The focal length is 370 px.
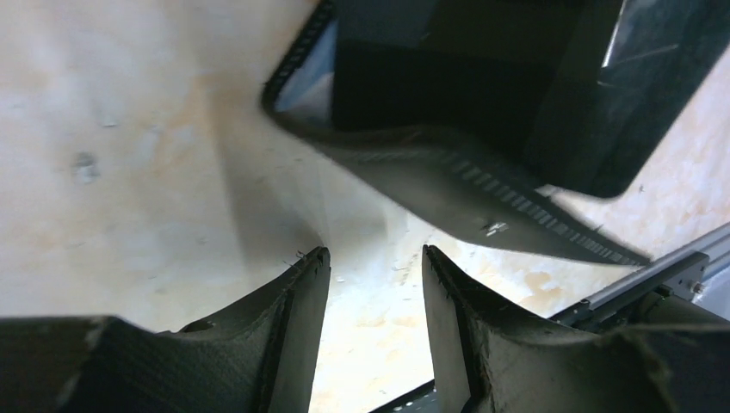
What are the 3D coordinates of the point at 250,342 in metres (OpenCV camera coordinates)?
(-0.020, 0.022, 0.061)

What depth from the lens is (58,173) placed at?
97 mm

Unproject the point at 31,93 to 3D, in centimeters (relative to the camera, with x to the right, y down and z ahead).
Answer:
(-8.2, -2.7, 8.9)

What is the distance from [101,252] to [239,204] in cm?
4.2

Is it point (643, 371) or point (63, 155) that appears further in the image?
point (63, 155)

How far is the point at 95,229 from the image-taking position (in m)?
0.11

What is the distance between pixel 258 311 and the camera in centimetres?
8.2

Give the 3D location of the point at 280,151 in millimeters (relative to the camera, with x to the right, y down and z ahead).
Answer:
(-30, -18, 124)

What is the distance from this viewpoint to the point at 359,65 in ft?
0.38

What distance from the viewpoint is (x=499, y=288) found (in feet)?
0.72

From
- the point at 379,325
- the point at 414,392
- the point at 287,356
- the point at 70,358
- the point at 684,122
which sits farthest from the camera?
the point at 684,122

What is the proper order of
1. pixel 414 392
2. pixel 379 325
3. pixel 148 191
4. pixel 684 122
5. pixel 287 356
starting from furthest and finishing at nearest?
pixel 684 122, pixel 414 392, pixel 379 325, pixel 148 191, pixel 287 356

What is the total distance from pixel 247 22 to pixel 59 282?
0.306 feet

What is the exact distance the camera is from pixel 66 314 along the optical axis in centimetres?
11.2

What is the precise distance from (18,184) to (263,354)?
82 mm

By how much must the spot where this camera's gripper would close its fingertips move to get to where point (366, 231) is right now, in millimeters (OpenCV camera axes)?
(-2, -9, 5)

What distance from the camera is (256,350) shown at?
6.4 cm

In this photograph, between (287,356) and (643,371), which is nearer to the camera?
(643,371)

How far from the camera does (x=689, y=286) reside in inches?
13.77

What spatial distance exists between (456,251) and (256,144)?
0.11 m

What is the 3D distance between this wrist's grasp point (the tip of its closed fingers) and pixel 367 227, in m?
0.01

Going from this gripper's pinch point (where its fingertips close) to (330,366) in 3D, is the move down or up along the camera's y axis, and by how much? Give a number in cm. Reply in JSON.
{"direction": "down", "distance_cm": 5.7}

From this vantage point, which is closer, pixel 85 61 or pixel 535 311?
pixel 85 61

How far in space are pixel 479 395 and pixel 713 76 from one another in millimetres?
290

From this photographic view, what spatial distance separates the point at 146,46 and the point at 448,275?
10.2cm

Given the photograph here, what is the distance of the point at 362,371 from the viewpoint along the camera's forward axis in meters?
0.19

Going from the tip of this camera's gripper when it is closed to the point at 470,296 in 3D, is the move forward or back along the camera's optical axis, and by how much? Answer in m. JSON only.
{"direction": "back", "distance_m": 0.057}
